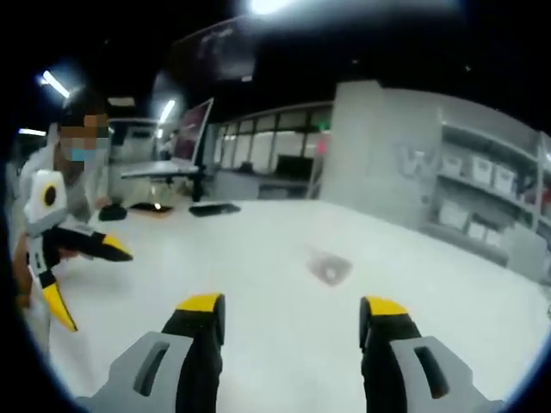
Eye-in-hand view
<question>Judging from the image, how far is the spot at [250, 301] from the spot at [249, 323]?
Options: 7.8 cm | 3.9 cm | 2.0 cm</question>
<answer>3.9 cm</answer>
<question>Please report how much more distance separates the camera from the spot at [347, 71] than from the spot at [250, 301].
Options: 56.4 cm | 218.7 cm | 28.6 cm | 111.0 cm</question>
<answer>218.7 cm</answer>
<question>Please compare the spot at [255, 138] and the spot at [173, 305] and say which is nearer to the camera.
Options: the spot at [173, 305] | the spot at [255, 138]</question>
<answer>the spot at [173, 305]</answer>
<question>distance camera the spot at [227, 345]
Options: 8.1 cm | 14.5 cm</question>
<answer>14.5 cm</answer>
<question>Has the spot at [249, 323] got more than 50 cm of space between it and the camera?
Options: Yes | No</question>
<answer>No</answer>
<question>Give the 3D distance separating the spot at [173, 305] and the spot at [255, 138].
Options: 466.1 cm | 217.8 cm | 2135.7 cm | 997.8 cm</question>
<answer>466.1 cm</answer>
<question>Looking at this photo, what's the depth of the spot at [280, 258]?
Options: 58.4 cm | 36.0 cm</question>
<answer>36.0 cm</answer>
